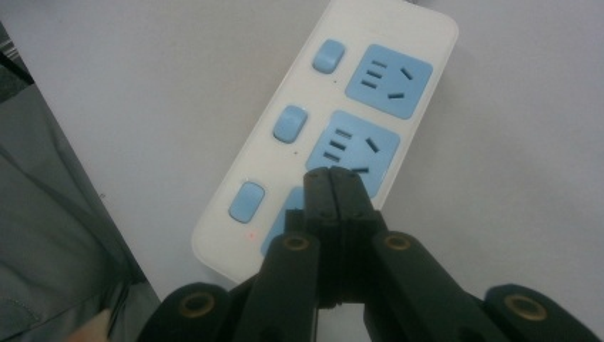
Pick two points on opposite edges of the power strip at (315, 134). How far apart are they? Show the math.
True size ≈ 7.0 cm
Endpoints: (266, 105), (394, 181)
Size in pixels = √((394 - 266)² + (181 - 105)²) = 149 px
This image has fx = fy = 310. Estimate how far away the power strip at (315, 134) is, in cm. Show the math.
Depth = focal length × true size / size in pixels = 310 × 7.0 / 149 = 14.6 cm
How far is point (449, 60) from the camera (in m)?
0.183
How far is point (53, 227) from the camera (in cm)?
22.3
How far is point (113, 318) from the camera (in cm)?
22.5
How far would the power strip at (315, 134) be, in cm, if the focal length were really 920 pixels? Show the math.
Depth = focal length × true size / size in pixels = 920 × 7.0 / 149 = 43.2 cm
